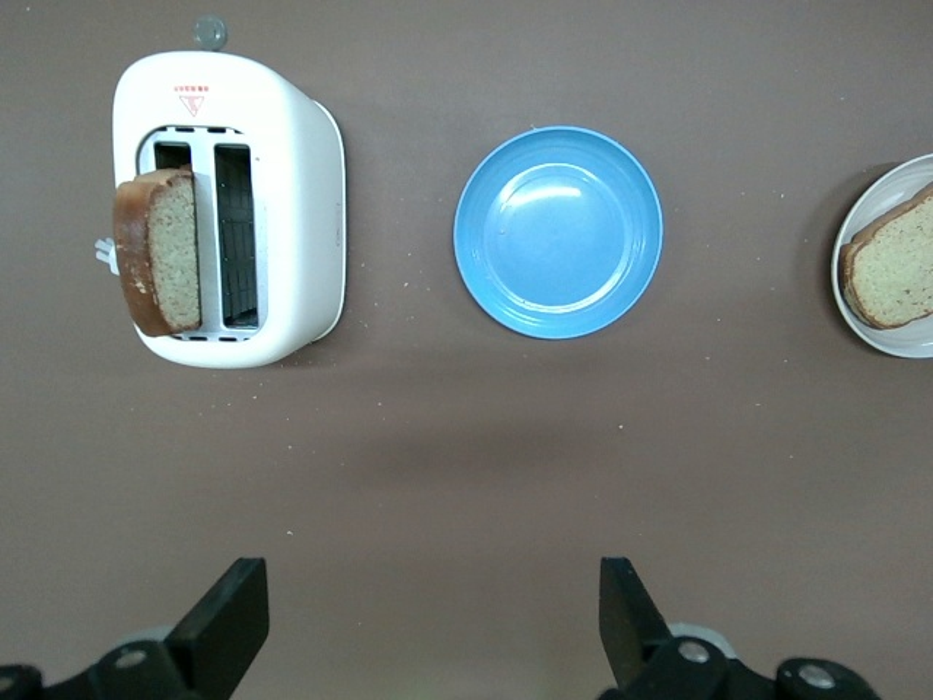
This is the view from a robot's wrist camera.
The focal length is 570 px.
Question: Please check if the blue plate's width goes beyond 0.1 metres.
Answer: yes

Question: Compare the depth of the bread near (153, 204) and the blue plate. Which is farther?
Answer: the blue plate

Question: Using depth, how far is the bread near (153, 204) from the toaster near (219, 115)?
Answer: 0.086 metres

